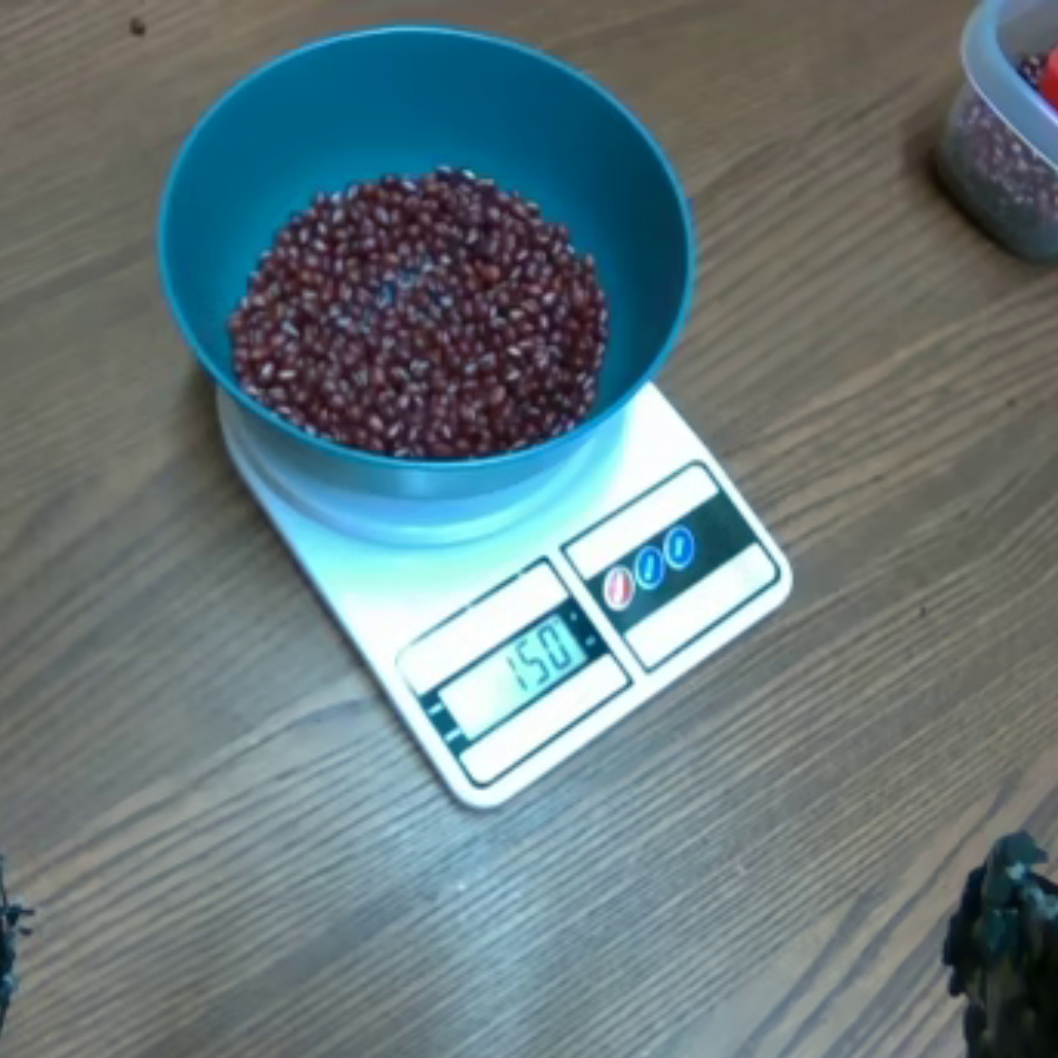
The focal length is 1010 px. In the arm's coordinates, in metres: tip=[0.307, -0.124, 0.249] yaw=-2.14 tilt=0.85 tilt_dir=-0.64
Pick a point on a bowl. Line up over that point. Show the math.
Bowl: pixel (408, 103)
Where the gripper would land: (421, 957)
Gap right in the picture ≈ -0.018 m
Gap up in the picture ≈ 0.283 m
Picture right, in the arm's axes = (cos(yaw), sin(yaw)) = (cos(-2.14), sin(-2.14)) = (-0.539, -0.842)
Picture up, in the arm's axes = (-sin(yaw), cos(yaw)) = (0.842, -0.539)
Move = gap right * picture right + gap up * picture up = -0.018 * (-0.539, -0.842) + 0.283 * (0.842, -0.539) = (0.248, -0.137) m
Goal = tip + move = (0.307, -0.124) + (0.248, -0.137) = (0.555, -0.261) m
Distance to move = sqrt(0.248^2 + (-0.137)^2) = 0.283 m
Lined up before the move (within 0.02 m)? 0.283 >= 0.02, so no
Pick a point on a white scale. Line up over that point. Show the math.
White scale: pixel (532, 599)
Where the gripper would land: (421, 957)
Gap right in the picture ≈ 0.034 m
Gap up in the picture ≈ 0.118 m
Picture right, in the arm's axes = (cos(yaw), sin(yaw)) = (cos(-2.14), sin(-2.14)) = (-0.539, -0.842)
Picture up, in the arm's axes = (-sin(yaw), cos(yaw)) = (0.842, -0.539)
Move = gap right * picture right + gap up * picture up = 0.034 * (-0.539, -0.842) + 0.118 * (0.842, -0.539) = (0.081, -0.092) m
Goal = tip + move = (0.307, -0.124) + (0.081, -0.092) = (0.388, -0.216) m
Distance to move = sqrt(0.081^2 + (-0.092)^2) = 0.123 m
Lined up before the move (within 0.02 m)? 0.123 >= 0.02, so no
